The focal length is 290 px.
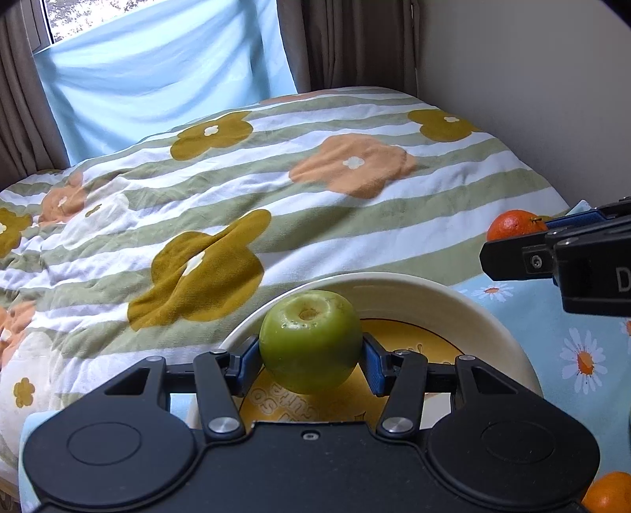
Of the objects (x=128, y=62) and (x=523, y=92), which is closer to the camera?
(x=523, y=92)

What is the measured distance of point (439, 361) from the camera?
0.17 meters

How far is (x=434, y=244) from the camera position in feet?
1.55

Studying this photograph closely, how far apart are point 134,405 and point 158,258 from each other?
537mm

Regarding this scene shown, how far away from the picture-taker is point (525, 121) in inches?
25.38

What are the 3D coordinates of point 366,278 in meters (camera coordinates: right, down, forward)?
(0.035, 0.003, 0.182)

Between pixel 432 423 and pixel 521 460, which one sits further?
pixel 432 423

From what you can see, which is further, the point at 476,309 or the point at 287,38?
the point at 287,38

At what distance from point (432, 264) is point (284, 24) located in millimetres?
1105

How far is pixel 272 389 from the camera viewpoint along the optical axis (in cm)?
17.0

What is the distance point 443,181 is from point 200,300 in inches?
20.93

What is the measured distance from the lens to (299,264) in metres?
0.47

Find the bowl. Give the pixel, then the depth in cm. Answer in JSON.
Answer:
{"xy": [454, 308], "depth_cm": 16.6}

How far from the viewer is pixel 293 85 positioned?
1.15m

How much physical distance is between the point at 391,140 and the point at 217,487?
2.603 ft

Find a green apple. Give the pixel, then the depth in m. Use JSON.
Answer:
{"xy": [310, 341], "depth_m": 0.119}

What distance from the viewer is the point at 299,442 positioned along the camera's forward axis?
0.06 m

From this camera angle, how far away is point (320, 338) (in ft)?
0.39

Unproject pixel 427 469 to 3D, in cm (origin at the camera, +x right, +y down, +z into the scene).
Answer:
(2.4, 4.0, 4.7)
